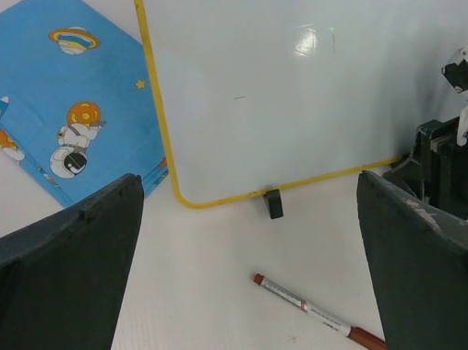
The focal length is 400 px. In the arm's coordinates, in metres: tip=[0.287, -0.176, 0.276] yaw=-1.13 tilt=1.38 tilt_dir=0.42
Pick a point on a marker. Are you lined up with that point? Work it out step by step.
Marker: pixel (349, 331)
Where the gripper would land, going straight down: (222, 281)
Gap right in the picture ≈ 0.120 m
Gap up in the picture ≈ -0.043 m
Picture right, in the arm's axes = (cos(yaw), sin(yaw)) = (cos(-1.13), sin(-1.13)) = (0.427, -0.904)
Picture up, in the arm's axes = (-sin(yaw), cos(yaw)) = (0.904, 0.427)
Move = gap right × picture right + gap up × picture up = 0.120 × (0.427, -0.904) + (-0.043) × (0.904, 0.427) = (0.012, -0.127) m
Goal = tip + move = (0.287, -0.176) + (0.012, -0.127) = (0.299, -0.303) m
Length of the move = √(0.012² + (-0.127)²) = 0.128 m
Lined up (within 0.02 m)? 0.128 ≥ 0.02, so no
